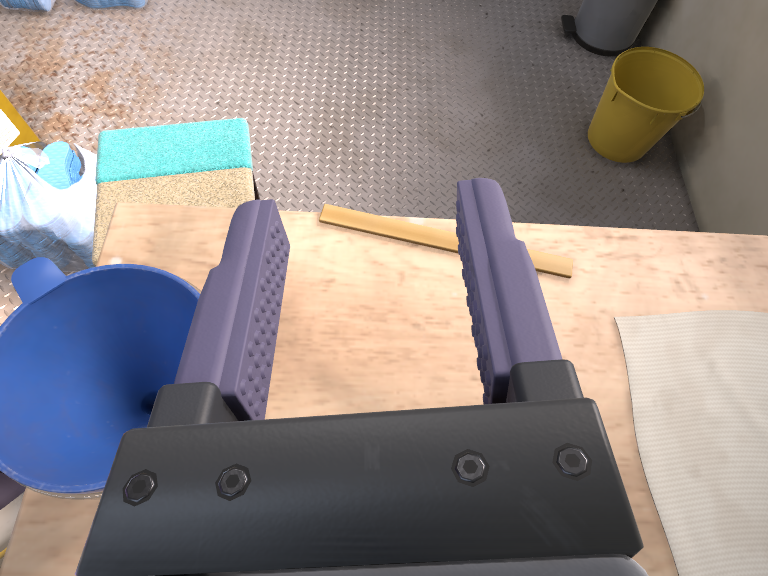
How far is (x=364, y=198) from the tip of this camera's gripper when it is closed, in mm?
1459

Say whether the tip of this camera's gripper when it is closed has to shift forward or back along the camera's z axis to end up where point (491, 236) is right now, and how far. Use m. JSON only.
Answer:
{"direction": "back", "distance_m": 0.023}

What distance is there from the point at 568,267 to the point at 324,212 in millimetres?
233

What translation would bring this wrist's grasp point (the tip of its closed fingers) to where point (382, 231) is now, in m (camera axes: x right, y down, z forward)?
(0.003, -0.034, 0.336)

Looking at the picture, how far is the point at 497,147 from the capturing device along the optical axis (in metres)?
1.692

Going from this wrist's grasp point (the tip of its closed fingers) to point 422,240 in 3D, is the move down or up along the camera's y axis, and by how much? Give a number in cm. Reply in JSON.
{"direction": "up", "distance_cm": 2.5}

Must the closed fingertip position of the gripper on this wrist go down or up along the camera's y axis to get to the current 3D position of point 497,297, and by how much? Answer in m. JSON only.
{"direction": "down", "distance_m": 0.021}

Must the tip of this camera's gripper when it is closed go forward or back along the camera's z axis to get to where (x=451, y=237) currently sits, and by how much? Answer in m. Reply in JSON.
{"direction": "forward", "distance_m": 0.337}

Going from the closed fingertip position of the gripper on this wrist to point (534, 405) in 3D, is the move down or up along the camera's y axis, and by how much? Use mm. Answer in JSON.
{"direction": "down", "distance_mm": 35}

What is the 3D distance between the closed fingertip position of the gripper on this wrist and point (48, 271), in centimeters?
22.0

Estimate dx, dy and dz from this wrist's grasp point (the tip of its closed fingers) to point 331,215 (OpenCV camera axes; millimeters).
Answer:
(-45, -49, 340)

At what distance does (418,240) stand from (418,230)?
1.1 centimetres

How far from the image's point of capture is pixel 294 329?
42.1 centimetres

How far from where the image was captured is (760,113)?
136.3 cm

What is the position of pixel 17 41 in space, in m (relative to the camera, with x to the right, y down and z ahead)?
(-1.303, -0.876, 1.771)

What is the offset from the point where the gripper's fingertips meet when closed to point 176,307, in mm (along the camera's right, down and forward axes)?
(-112, 30, 148)

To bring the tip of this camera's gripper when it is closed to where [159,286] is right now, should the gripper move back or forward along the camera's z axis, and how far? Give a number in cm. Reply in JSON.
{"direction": "forward", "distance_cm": 14.6}

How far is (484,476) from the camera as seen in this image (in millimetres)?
64

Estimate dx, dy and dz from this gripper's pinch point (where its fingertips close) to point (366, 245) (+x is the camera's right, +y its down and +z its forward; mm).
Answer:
(-12, -20, 334)

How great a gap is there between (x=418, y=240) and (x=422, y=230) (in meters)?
0.012
